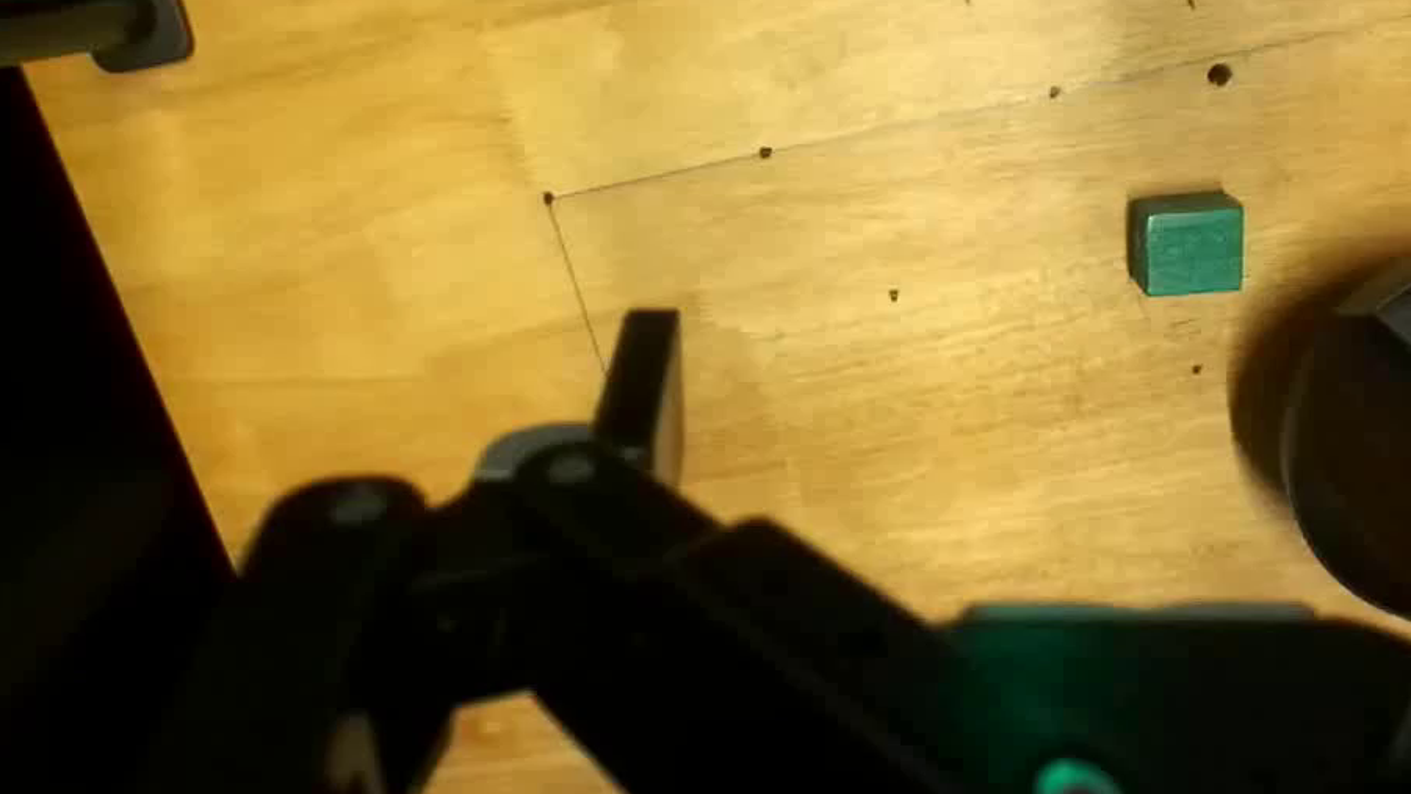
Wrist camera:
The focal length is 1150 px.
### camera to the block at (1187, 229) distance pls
48.0 cm or so.

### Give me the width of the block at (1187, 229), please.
4.6 cm, roughly.

